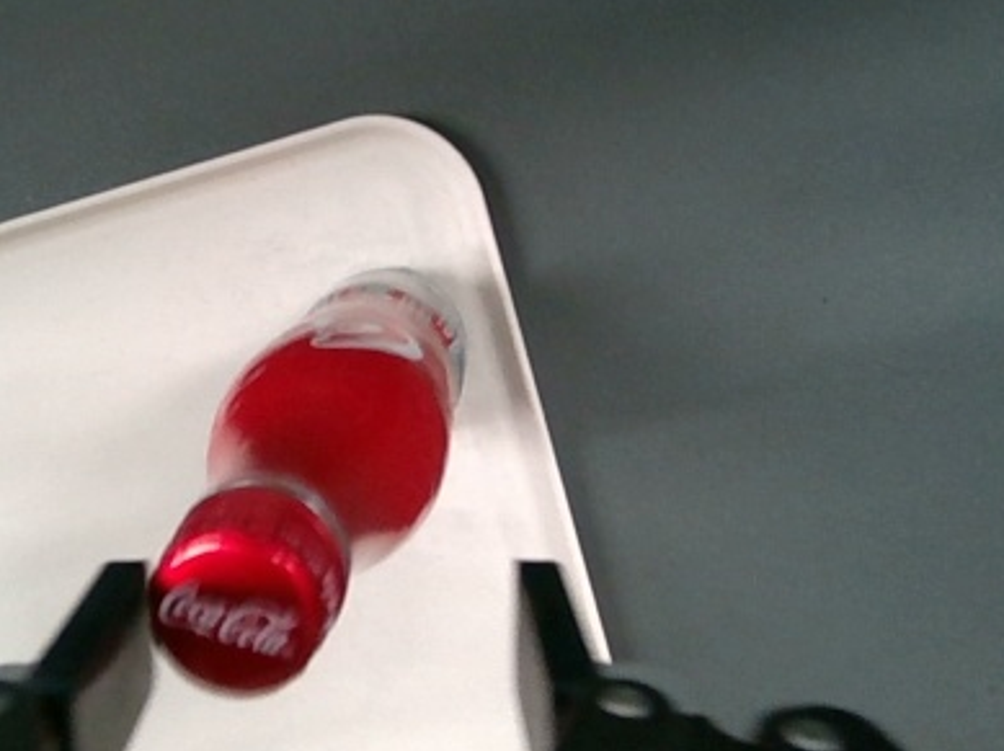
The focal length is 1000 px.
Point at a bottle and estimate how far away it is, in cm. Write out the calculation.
Pixel: (331, 427)
Edges: (219, 408), (394, 545)
Apparent span = √((394 - 219)² + (545 - 408)²) = 222 px
Real span ≈ 4.4 cm
Distance from the camera = focal length × real span / apparent span = 1000 × 4.4 / 222 = 19.8 cm
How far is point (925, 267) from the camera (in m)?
0.301
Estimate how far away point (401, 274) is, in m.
0.308
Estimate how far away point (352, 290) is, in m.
0.290
